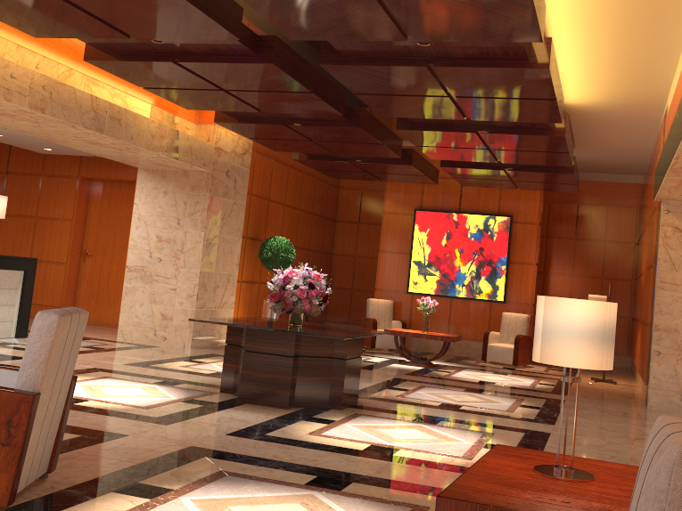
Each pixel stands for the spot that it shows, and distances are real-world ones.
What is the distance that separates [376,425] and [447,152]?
216 inches

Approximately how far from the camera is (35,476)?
427 cm

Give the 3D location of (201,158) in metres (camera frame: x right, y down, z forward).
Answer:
(-2.10, -1.47, 12.05)

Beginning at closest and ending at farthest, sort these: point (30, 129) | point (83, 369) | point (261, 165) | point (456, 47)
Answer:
point (456, 47) → point (83, 369) → point (30, 129) → point (261, 165)

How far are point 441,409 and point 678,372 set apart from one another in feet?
11.9

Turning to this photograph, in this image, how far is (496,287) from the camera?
15.4 meters

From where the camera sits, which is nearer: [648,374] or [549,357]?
[549,357]

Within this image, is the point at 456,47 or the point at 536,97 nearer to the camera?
the point at 456,47

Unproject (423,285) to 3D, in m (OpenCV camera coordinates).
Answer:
(1.66, 0.60, 15.92)

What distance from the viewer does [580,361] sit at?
3.17m

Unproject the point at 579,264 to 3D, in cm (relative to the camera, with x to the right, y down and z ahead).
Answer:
(524, 21, 1711)

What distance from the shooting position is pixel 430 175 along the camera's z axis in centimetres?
1445

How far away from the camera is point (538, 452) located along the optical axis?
3.74 m

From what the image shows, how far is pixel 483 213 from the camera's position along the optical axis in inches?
617

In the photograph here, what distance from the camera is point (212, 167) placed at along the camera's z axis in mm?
12390

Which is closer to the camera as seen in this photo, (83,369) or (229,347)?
(229,347)

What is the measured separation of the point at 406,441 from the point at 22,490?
3.16m

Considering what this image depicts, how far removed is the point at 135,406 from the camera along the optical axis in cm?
701

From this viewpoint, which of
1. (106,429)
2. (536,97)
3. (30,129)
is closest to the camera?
(106,429)

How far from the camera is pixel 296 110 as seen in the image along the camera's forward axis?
31.9 feet

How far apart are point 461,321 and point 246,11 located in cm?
869

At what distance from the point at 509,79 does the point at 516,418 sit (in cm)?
351

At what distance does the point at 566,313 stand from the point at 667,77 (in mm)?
7559
